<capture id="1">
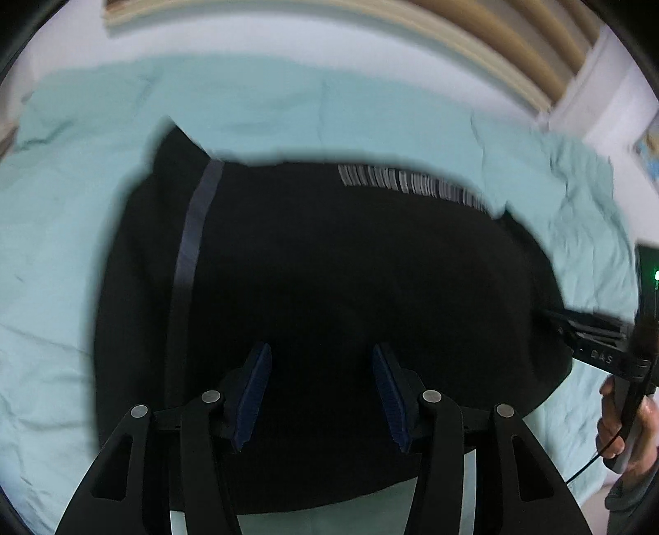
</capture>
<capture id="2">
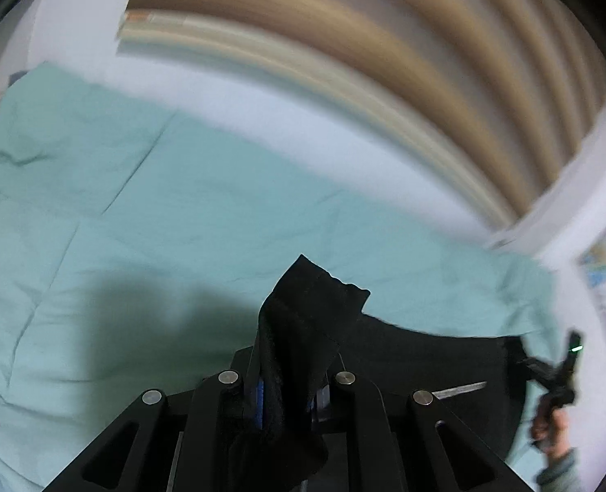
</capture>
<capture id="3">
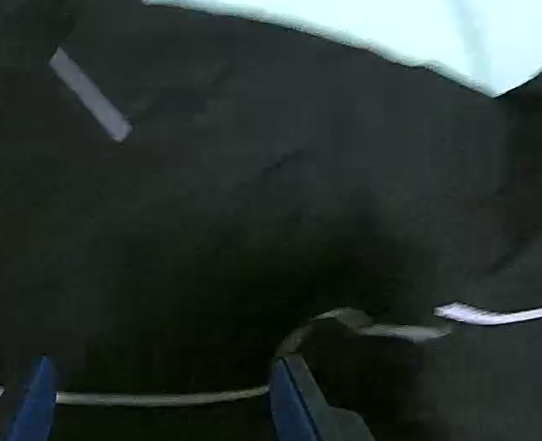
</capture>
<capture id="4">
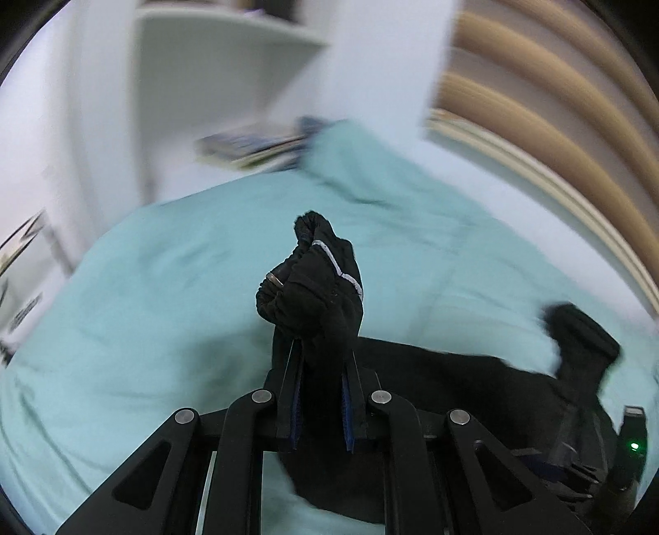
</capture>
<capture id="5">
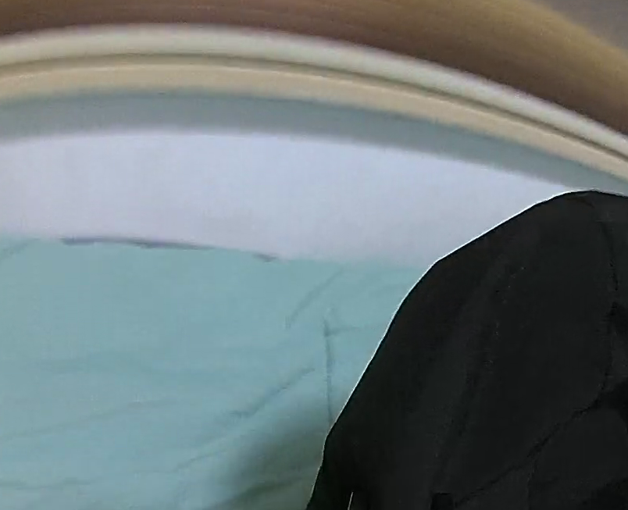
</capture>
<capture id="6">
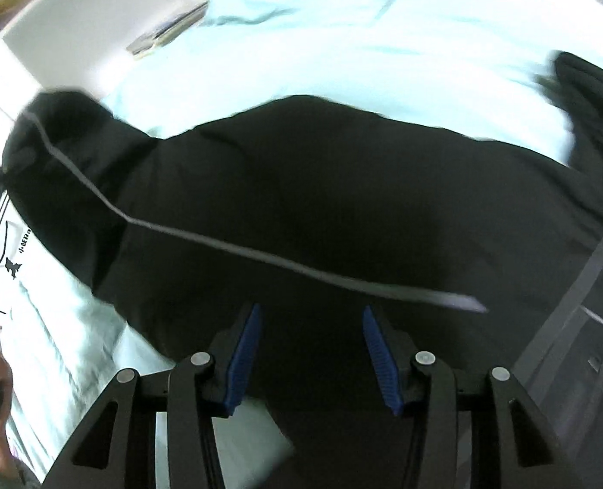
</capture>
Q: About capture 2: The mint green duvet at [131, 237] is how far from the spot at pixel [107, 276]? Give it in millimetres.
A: 70 millimetres
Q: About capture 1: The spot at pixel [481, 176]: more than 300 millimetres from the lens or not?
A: Yes
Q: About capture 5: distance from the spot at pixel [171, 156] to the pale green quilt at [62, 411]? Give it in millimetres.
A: 304 millimetres
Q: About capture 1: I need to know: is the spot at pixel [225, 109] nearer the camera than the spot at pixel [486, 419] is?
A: No
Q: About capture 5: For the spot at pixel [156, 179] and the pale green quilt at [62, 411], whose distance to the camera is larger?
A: The spot at pixel [156, 179]
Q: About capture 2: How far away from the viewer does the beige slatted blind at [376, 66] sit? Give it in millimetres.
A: 424 millimetres
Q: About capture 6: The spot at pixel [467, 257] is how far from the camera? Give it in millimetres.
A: 169 millimetres
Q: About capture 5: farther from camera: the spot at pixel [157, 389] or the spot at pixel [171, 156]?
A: The spot at pixel [171, 156]
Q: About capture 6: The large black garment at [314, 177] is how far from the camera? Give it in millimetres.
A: 224 millimetres
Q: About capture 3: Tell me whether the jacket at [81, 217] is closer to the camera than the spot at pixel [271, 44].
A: Yes
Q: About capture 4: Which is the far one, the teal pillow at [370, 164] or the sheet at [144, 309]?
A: The teal pillow
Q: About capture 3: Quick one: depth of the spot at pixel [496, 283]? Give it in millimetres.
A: 198 millimetres
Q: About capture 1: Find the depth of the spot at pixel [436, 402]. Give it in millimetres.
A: 72 millimetres
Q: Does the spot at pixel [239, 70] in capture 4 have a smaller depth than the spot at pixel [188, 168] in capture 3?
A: No
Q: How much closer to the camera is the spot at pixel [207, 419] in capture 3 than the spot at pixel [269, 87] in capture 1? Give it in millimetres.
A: 223 millimetres
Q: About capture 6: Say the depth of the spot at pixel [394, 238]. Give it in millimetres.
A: 191 millimetres
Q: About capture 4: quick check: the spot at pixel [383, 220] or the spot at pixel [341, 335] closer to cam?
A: The spot at pixel [341, 335]
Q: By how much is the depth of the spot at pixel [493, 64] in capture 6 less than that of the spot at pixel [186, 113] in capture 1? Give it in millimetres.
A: 122 millimetres
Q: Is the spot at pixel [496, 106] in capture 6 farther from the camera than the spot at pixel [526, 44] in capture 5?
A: No
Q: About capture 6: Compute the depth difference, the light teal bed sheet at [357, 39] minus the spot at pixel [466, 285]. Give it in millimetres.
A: 123 millimetres
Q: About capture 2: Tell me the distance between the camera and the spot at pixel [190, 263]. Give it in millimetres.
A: 313 millimetres
